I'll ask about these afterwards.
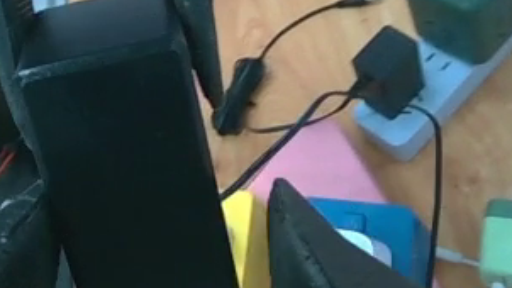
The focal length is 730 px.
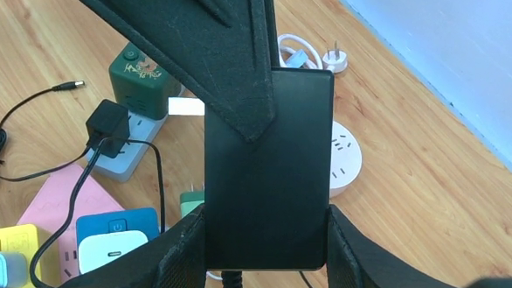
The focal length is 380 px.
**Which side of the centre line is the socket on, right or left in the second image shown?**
left

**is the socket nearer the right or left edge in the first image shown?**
right

